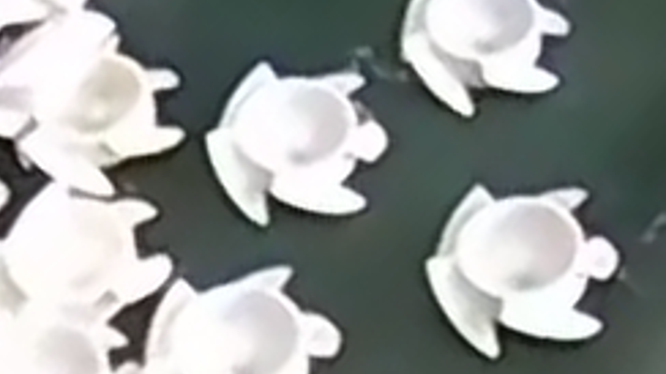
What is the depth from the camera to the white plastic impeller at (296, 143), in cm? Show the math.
Edges: (205, 143), (388, 143)
Actual span across the view ~ 4.4 cm
Span in the image = 388 - 205 = 183 px
Focal length ~ 1880 px
Distance = focal length * actual span / span in the image = 1880 * 4.4 / 183 = 45.2 cm
